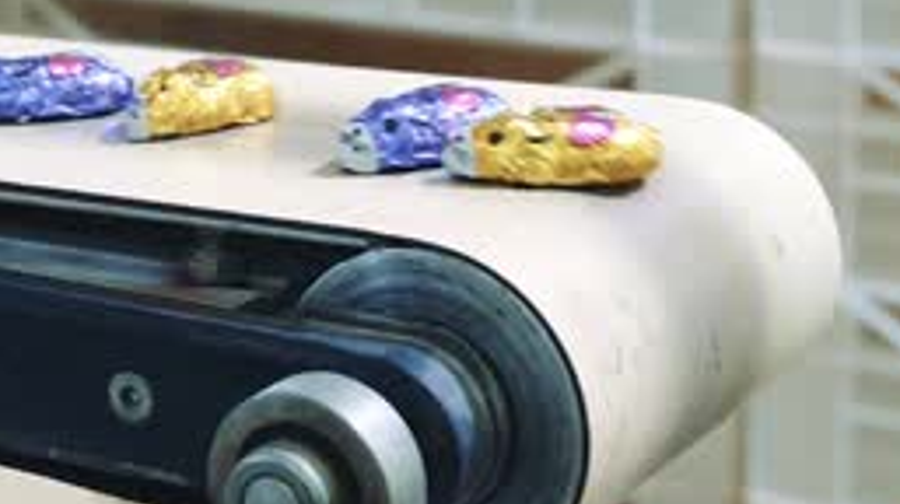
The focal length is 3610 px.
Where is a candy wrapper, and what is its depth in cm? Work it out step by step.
Location: (558, 148)
Endpoints: (446, 152), (660, 148)
Span in pixels = sqrt((660 - 446)**2 + (152 - 148)**2) = 214 px
Real span ~ 4.5 cm
Distance from the camera = focal length * real span / span in pixels = 3610 * 4.5 / 214 = 75.9 cm
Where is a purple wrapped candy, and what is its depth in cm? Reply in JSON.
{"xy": [43, 89], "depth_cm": 82.3}
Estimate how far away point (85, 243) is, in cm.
77.1
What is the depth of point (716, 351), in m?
0.749
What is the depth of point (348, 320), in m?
0.721
